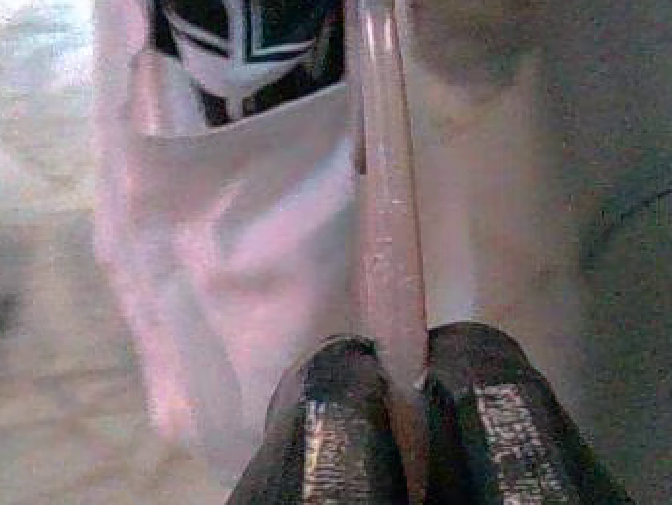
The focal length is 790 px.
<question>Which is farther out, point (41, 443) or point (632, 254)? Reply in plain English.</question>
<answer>Between point (41, 443) and point (632, 254), the greater distance from the camera belongs to point (41, 443).</answer>
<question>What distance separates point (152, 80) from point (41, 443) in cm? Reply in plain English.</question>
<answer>Straight-line distance, point (152, 80) to point (41, 443): 57.8cm.</answer>
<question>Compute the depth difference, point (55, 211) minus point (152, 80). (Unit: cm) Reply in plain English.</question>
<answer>The offset in depth of point (55, 211) relative to point (152, 80) is 63.6cm.</answer>
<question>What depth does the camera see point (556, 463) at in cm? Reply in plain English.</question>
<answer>The camera sees point (556, 463) at a depth of 6.4cm.</answer>
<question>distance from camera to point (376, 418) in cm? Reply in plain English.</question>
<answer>Looking through the camera, point (376, 418) is about 6.9cm away.</answer>
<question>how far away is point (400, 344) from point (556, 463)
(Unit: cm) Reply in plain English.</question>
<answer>A string stretched from point (556, 463) to point (400, 344) would measure 2.7cm.</answer>
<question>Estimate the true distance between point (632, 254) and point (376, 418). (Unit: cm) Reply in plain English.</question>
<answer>The distance of point (632, 254) from point (376, 418) is about 50.0cm.</answer>
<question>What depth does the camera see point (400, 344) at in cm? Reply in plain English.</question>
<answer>Looking through the camera, point (400, 344) is about 8.7cm away.</answer>
